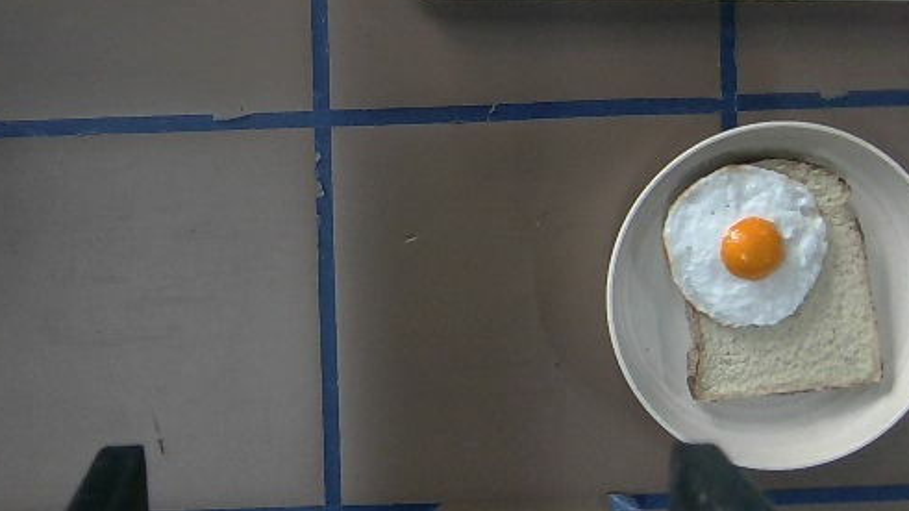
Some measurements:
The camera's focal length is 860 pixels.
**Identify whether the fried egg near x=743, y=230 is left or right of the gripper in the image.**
right

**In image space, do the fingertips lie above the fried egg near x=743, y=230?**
no

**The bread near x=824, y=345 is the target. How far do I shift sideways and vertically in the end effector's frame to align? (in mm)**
right 271 millimeters, down 86 millimeters

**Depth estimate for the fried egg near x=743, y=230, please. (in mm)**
about 478 millimeters

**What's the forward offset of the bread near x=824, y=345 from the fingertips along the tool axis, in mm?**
about 327 millimeters

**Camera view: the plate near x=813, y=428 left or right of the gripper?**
right

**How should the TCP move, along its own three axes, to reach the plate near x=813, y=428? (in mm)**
right 269 millimeters, down 137 millimeters, forward 329 millimeters

